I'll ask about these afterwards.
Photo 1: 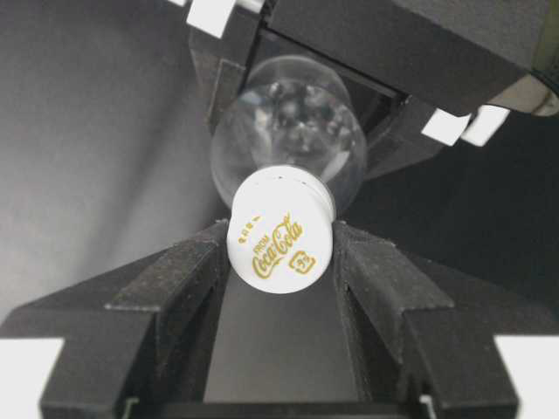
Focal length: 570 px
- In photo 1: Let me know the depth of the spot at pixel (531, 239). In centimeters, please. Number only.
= 36.2
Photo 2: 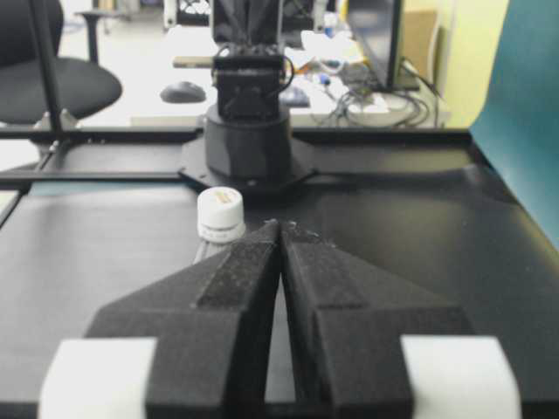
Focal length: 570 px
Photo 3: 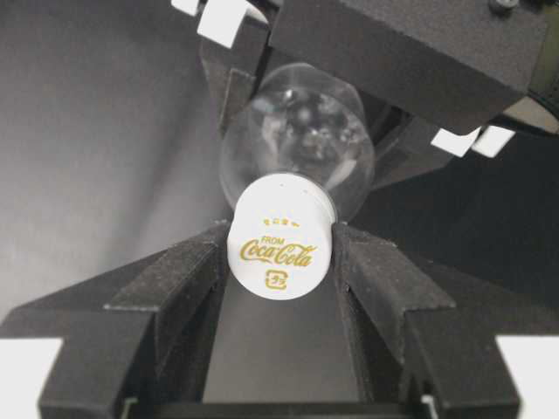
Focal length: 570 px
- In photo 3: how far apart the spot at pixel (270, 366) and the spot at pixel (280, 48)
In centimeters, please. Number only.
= 30.1
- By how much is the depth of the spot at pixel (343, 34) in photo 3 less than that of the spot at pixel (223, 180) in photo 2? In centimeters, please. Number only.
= 66.5
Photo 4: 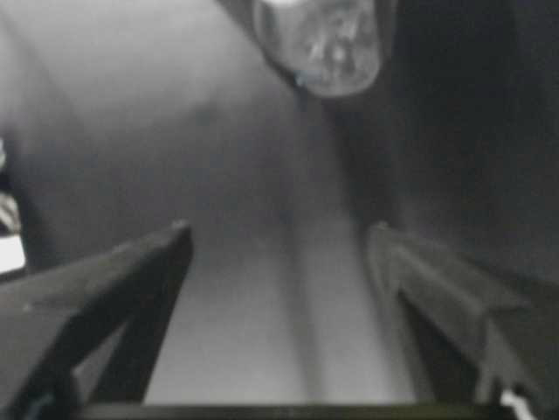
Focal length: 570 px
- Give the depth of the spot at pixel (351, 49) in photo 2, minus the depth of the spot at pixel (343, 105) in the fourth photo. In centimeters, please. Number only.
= 110.0
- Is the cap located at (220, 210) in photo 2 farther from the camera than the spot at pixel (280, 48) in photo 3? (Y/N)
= Y.
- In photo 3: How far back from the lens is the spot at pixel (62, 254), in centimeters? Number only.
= 38.8
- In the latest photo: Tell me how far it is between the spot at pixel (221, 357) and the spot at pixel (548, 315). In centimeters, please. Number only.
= 38.5
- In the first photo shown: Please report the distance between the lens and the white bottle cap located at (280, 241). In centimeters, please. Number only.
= 15.5
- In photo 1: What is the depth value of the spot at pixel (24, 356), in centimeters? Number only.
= 7.9
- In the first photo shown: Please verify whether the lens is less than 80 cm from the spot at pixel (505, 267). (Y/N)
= Y.
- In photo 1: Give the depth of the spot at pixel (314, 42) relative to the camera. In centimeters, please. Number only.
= 14.0
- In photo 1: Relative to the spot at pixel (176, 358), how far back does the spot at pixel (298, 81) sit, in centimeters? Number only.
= 9.8
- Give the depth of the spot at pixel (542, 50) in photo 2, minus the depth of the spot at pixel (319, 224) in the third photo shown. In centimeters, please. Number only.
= 55.4
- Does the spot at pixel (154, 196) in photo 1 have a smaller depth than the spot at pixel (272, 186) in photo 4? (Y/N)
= Y.
